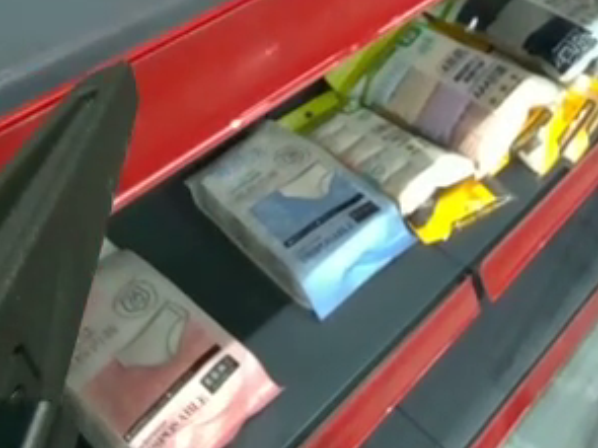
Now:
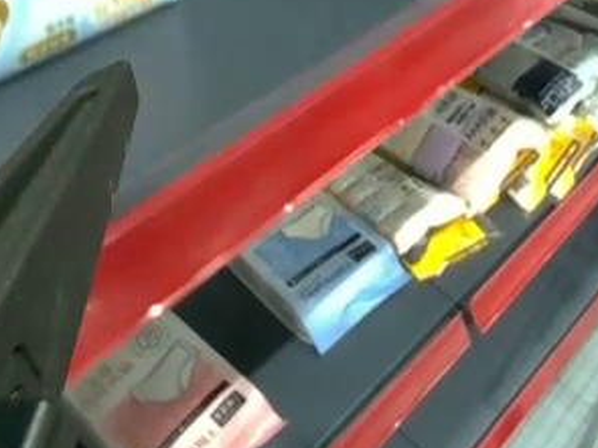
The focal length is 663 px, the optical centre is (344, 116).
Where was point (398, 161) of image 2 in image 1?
[402, 122]
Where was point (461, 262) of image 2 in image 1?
[470, 225]
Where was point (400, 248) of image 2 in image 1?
[405, 209]
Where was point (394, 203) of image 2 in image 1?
[398, 163]
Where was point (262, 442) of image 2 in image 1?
[257, 409]
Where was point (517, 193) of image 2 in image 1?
[529, 155]
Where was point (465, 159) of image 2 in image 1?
[473, 118]
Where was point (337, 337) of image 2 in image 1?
[338, 301]
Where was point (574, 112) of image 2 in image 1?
[588, 71]
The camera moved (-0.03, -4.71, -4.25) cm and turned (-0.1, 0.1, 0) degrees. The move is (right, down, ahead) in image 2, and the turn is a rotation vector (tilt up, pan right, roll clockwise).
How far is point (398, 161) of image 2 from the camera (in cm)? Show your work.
In image 1: (402, 122)
Lens distortion: small
With the camera's turn undone = (402, 122) rotated by (0.1, -0.1, 0) degrees = (401, 121)
Parallax in y = 121 - 161 = -40 px
Pixels from centre = 121 - 116 = 5 px
Depth = (focal length * move down - pixels from centre * move ahead) / parallax = (663 * (-4.71) - 5 * (-4.25)) / (-40) = (-3122.73 - (-21.25)) / (-40) = -3101.48 / (-40) = 77.5 cm
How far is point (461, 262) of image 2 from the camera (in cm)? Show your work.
In image 1: (470, 225)
Lens distortion: small
With the camera's turn undone = (470, 225) rotated by (0.1, -0.1, 0) degrees = (469, 224)
Parallax in y = 224 - 262 = -38 px
Pixels from centre = 224 - 116 = 108 px
Depth = (focal length * move down - pixels from centre * move ahead) / parallax = (663 * (-4.71) - 108 * (-4.25)) / (-38) = (-3122.73 - (-459)) / (-38) = -2663.73 / (-38) = 70.1 cm
